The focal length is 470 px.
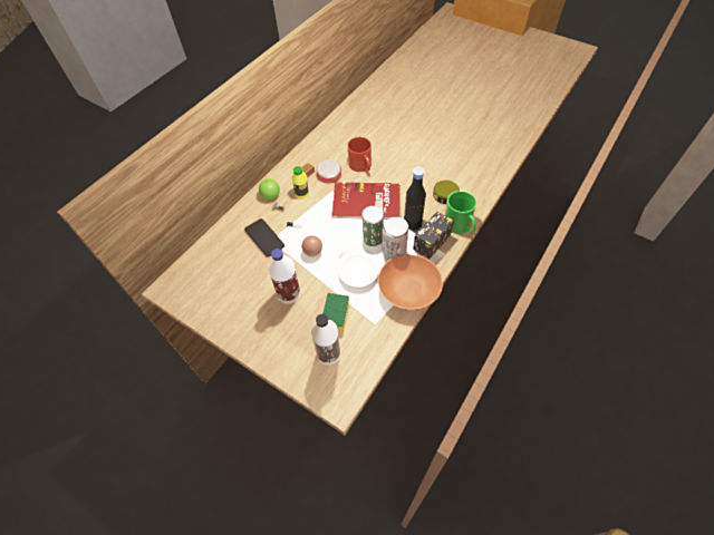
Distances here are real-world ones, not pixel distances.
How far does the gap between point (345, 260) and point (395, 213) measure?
0.817 ft

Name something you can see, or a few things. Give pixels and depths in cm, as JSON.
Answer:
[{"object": "can", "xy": [444, 191], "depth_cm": 154.1}, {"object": "ball", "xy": [311, 245], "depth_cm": 139.9}, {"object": "jar", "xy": [395, 237], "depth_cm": 132.9}]

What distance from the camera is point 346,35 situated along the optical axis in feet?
5.936

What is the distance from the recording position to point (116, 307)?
2.360 m

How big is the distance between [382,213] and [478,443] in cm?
113.6

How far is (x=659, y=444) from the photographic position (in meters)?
1.921

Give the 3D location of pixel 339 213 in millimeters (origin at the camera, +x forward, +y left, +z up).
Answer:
(1529, 56, 177)

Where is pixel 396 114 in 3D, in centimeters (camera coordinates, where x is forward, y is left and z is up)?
(181.6, -15.4, 59.4)

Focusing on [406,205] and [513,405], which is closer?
[406,205]

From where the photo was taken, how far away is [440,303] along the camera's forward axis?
2.315 m

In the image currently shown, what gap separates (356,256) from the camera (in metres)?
1.420

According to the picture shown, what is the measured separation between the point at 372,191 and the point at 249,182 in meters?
0.467

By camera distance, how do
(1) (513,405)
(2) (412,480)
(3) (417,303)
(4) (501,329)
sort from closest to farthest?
(3) (417,303) < (2) (412,480) < (1) (513,405) < (4) (501,329)

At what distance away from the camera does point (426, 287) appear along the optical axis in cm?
137.1

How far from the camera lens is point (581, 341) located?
2182 millimetres

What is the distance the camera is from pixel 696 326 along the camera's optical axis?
2.208 metres

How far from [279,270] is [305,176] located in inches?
16.51

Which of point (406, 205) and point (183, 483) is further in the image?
point (183, 483)
